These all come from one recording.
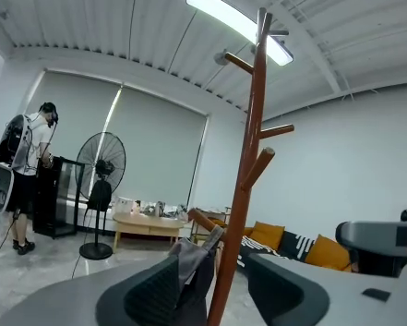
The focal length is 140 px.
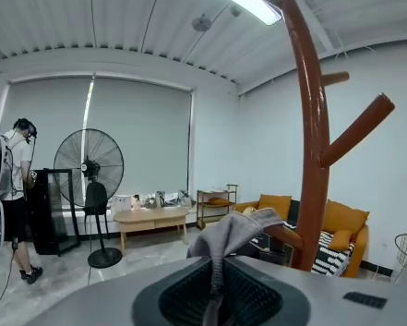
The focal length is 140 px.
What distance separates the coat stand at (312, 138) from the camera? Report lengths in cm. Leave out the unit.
14
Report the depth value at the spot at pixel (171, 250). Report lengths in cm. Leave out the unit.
154
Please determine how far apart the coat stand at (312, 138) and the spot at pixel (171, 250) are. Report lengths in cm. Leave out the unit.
189
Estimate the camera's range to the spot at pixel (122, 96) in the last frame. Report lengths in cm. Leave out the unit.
211
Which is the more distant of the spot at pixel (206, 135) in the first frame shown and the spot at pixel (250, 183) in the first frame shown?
spot at pixel (206, 135) in the first frame shown
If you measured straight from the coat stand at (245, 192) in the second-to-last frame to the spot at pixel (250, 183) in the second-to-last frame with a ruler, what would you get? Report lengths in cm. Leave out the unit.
3
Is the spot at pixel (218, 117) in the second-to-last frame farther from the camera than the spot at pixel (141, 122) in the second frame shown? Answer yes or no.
Yes
